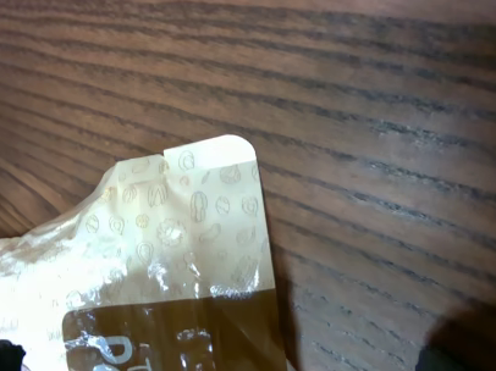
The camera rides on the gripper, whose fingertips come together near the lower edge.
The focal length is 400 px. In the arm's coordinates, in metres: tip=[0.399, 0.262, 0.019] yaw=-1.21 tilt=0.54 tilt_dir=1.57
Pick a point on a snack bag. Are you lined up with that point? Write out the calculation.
Snack bag: at (127, 292)
Spot straight below the gripper: (261, 328)
Offset right in the image ~ -0.035 m
Offset up in the image ~ 0.008 m
Image right, in the arm's axes = (cos(yaw), sin(yaw)) = (cos(-1.21), sin(-1.21)) = (0.353, -0.936)
Image up, in the arm's axes = (-sin(yaw), cos(yaw)) = (0.936, 0.353)
Move = offset right * image right + offset up * image up = -0.035 * (0.353, -0.936) + 0.008 * (0.936, 0.353) = (-0.005, 0.036) m
New position = tip + move = (0.399, 0.262) + (-0.005, 0.036) = (0.394, 0.298) m
Length of the move = sqrt((-0.005)**2 + 0.036**2) = 0.036 m
Lined up (within 0.02 m)? 0.036 >= 0.02, so no
